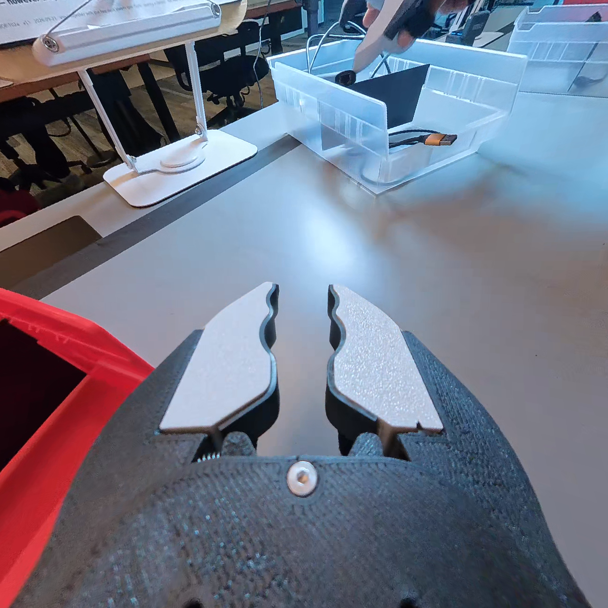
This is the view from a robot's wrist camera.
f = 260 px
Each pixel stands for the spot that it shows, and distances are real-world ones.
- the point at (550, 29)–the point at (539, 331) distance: 65.5cm.
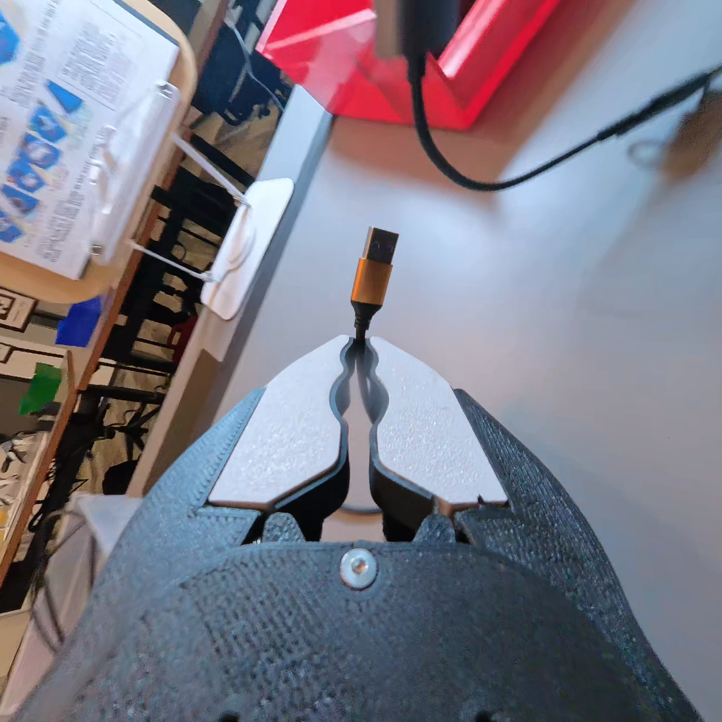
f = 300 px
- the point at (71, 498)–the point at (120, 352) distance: 140.6cm.
